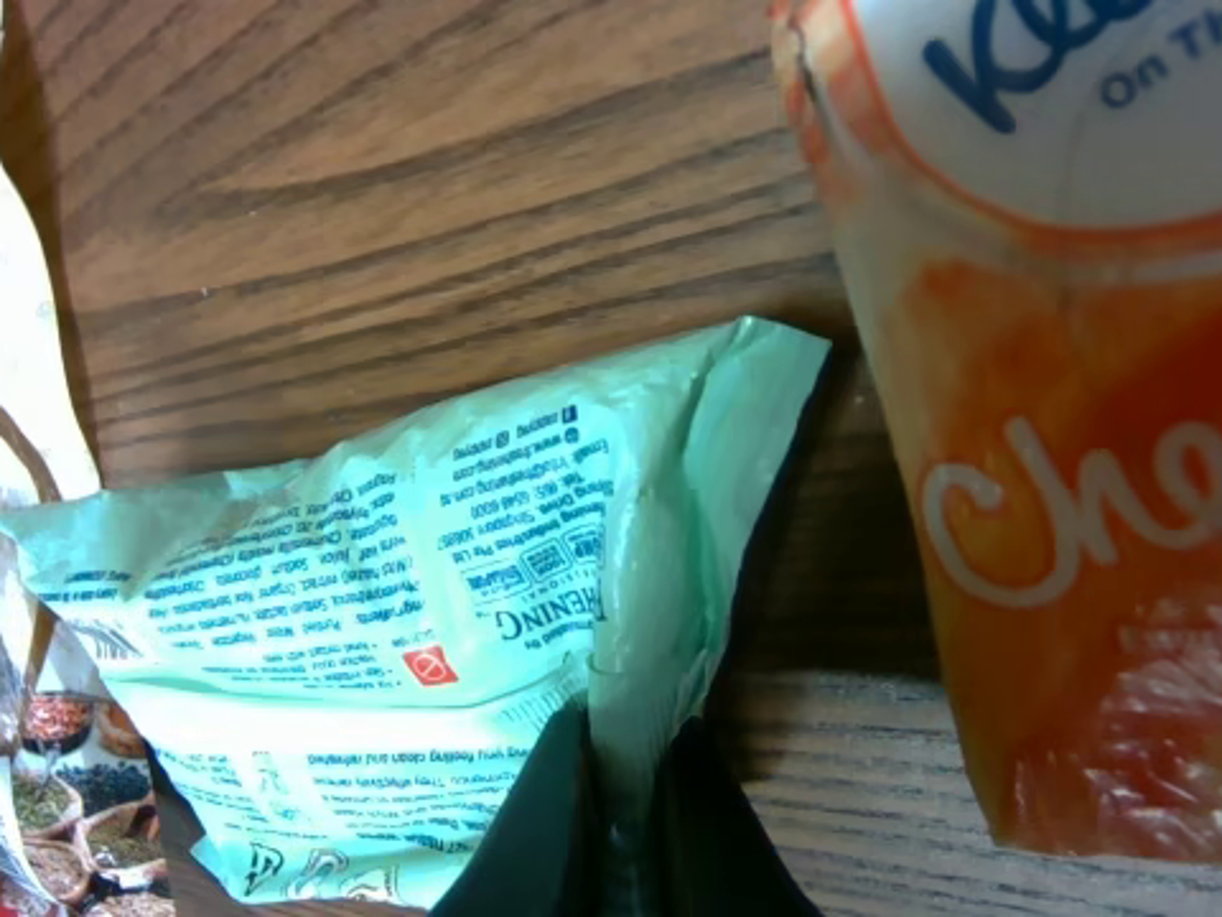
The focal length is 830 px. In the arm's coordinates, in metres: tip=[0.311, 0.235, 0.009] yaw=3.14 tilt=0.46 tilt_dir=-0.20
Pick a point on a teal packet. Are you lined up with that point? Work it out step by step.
Teal packet: at (347, 612)
Going straight down, the gripper lands at: (640, 758)
Error right in the image ≈ -0.042 m
Error up in the image ≈ 0.009 m
Image right, in the arm's axes = (cos(yaw), sin(yaw)) = (cos(3.14), sin(3.14)) = (-1.000, 0.002)
Image up, in the arm's axes = (-sin(yaw), cos(yaw)) = (-0.002, -1.000)
Move = error right · image right + error up · image up = -0.042 · (-1.000, 0.002) + 0.009 · (-0.002, -1.000) = (0.042, -0.009) m
Goal = tip + move = (0.311, 0.235) + (0.042, -0.009) = (0.353, 0.226) m
Length of the move = √(0.042² + (-0.009)²) = 0.043 m
Lined up (within 0.02 m)? 0.043 ≥ 0.02, so no
